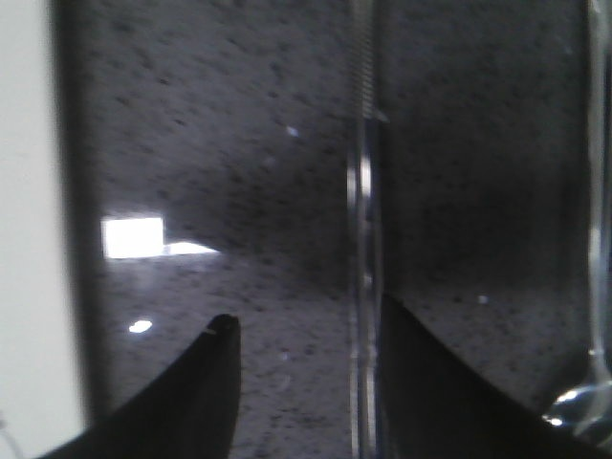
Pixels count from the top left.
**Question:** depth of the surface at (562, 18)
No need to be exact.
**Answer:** 15 centimetres

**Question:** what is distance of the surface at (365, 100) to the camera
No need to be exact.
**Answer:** 15 centimetres

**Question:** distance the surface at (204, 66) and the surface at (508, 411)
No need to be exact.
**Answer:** 12 centimetres

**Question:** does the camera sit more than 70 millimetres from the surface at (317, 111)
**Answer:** yes

